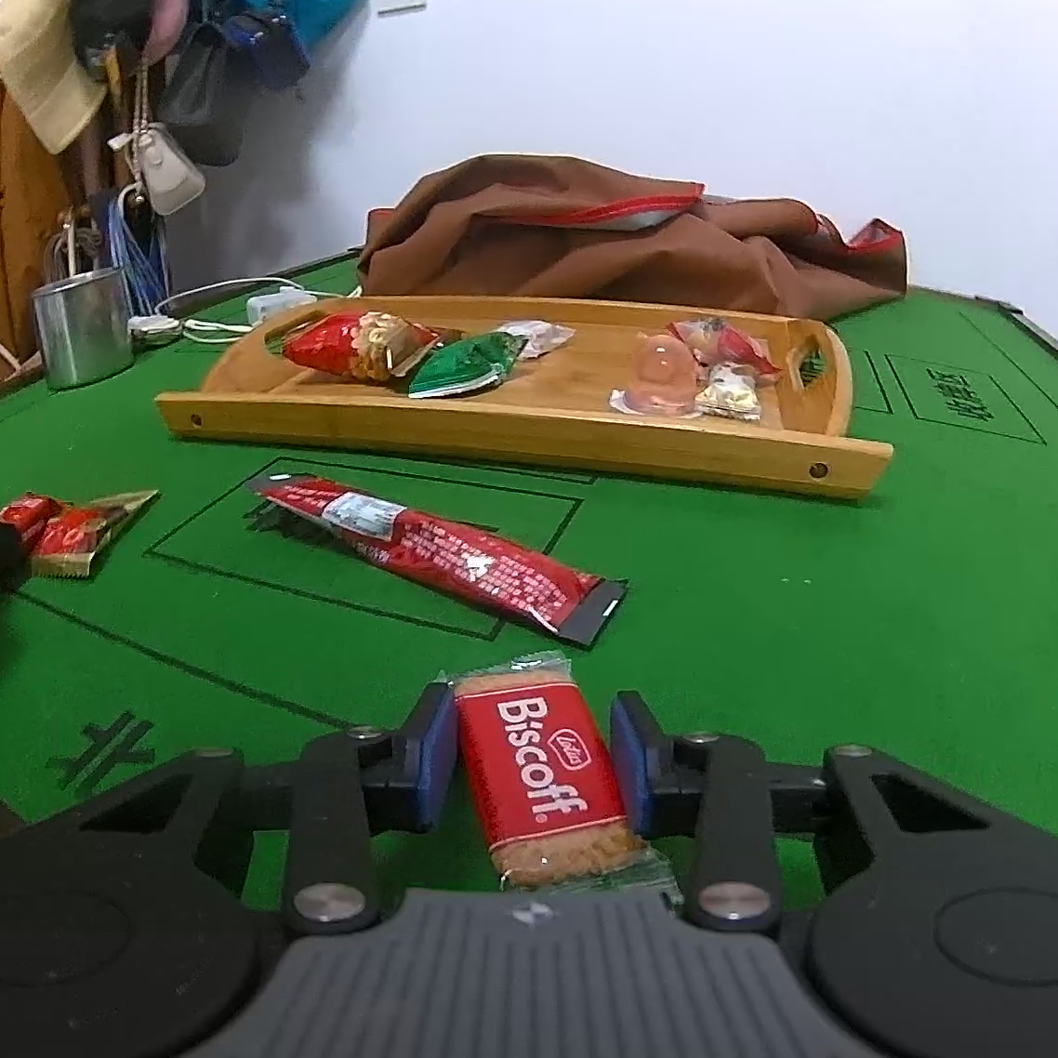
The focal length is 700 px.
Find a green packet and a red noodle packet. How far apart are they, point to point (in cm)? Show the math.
Green packet: pixel (465, 367), depth ≈ 36.4 cm
Red noodle packet: pixel (349, 349), depth ≈ 38.3 cm
Gap across the image ≈ 7.2 cm
Depth gap = 38.3 - 36.4 = 1.9 cm
Total distance = √(gap across the image² + depth gap²) = √(7.2² + 1.9²) = 7.4 cm
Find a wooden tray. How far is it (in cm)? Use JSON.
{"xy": [507, 418], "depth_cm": 30.3}
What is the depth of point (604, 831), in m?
0.119
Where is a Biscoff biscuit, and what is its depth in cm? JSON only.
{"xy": [539, 781], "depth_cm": 12.7}
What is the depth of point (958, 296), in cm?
79.7
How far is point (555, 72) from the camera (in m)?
0.839
